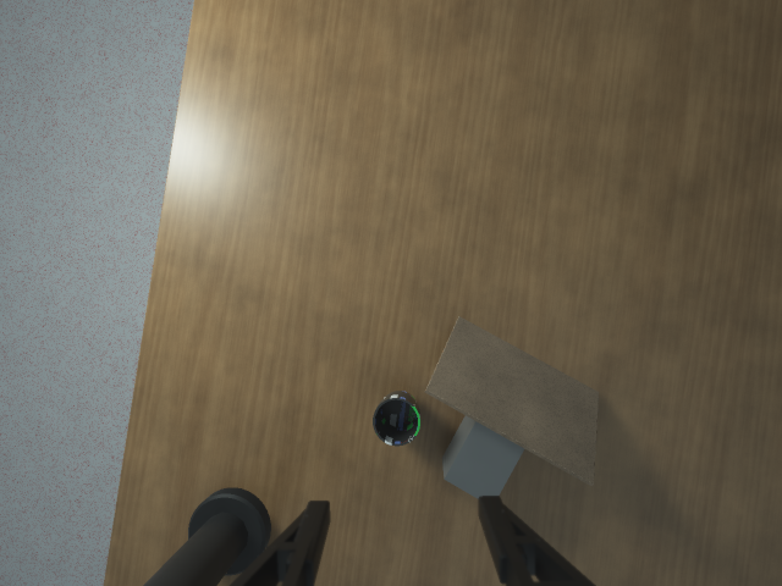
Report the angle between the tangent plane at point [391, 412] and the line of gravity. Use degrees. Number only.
90
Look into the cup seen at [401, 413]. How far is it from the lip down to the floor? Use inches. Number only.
2.0
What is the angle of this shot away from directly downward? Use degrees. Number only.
5
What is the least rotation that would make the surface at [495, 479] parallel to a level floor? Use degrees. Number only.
0
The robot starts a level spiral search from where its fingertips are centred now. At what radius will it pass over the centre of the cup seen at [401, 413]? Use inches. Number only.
2.0
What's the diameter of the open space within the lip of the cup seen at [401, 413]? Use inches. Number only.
1.7
